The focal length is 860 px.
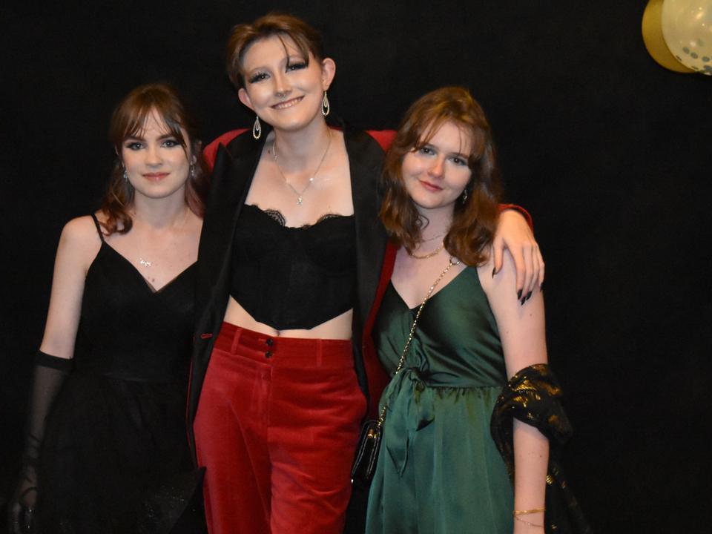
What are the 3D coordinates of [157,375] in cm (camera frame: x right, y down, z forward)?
(-60, 33, 255)

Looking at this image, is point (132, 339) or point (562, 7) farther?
point (562, 7)

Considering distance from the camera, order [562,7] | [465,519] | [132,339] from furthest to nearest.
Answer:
[562,7] → [132,339] → [465,519]

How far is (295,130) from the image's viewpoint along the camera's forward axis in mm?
2461

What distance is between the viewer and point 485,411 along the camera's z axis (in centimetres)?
217

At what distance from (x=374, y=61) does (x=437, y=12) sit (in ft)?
0.90

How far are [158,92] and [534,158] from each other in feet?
4.36

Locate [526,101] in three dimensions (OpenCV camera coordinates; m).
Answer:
(0.60, -0.58, 3.03)

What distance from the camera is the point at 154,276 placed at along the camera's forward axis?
255cm

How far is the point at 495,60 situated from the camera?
3016 mm

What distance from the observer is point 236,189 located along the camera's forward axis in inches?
99.9

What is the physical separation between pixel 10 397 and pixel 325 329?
60.2 inches

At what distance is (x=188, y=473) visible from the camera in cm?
248

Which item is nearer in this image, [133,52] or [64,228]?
[64,228]

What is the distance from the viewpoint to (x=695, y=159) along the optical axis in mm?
3048

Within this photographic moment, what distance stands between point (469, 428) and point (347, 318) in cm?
51

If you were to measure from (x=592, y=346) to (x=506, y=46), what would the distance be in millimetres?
1116

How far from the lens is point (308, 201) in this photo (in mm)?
2488

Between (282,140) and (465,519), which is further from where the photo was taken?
(282,140)

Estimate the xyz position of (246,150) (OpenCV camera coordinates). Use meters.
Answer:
(-0.34, -0.36, 2.62)

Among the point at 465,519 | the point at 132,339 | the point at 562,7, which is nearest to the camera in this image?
the point at 465,519

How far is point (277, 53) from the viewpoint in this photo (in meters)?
2.44

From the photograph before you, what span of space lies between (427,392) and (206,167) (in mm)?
1011
